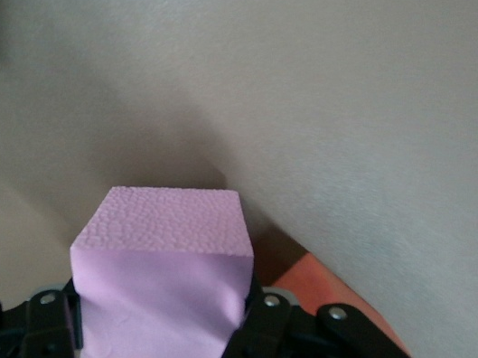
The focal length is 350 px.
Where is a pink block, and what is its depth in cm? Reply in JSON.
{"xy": [162, 259], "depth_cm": 11.3}
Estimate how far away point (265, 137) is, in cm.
17.0
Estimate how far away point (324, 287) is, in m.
0.180
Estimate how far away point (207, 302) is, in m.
0.116
